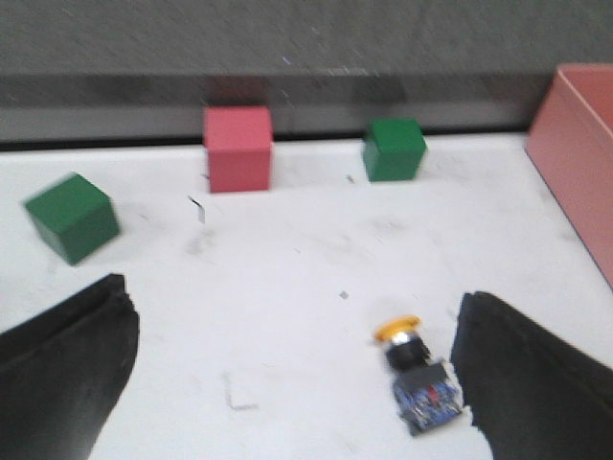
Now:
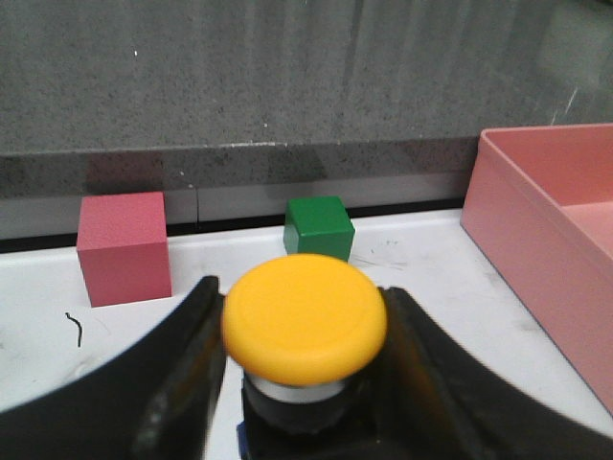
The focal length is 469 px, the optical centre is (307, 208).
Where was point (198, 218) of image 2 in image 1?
[291, 130]
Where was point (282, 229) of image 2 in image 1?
[361, 144]
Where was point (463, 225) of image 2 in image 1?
[526, 150]
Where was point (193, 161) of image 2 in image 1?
[295, 83]
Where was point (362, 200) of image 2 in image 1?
[436, 124]
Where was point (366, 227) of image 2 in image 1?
[435, 146]
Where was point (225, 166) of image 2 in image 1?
[320, 88]
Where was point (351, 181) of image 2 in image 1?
[428, 107]
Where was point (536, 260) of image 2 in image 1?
[588, 185]
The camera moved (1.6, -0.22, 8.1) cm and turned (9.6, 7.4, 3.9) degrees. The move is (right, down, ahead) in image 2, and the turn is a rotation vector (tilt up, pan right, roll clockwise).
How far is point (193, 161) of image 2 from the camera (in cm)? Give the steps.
Same point in image 1: (295, 83)
Lens distortion: small
Corrected for the turn = (295, 83) rotated by (-9.6, -7.4, -3.9) degrees = (229, 166)
Disparity in x = 229 - 193 = 36 px
Pixels from centre = 229 - 307 = -78 px
Depth = (focal length * move right - pixels from centre * move ahead) / disparity = (469 * 1.6 - (-78) * 8.1) / 36 = (750.4 - (-631.8)) / 36 = 1382.2 / 36 = 38.4 cm
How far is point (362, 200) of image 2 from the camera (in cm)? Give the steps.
Same point in image 1: (436, 124)
Lens distortion: small
Corrected for the turn = (436, 124) rotated by (-9.6, -7.4, -3.9) degrees = (368, 198)
Disparity in x = 368 - 362 = 6 px, too small to triangulate
Estimated depth: about 46.9 cm
